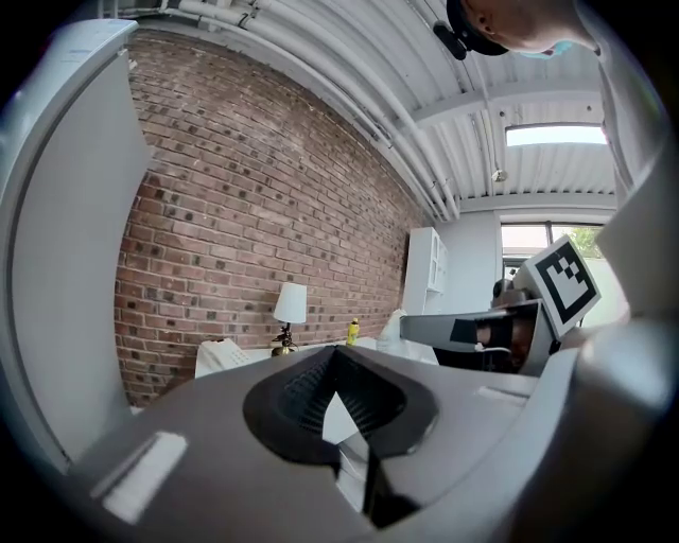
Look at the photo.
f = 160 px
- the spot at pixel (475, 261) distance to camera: 230.8 cm
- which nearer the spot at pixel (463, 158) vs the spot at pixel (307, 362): the spot at pixel (307, 362)
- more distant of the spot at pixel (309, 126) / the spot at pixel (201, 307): the spot at pixel (309, 126)
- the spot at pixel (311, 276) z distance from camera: 97.6 cm
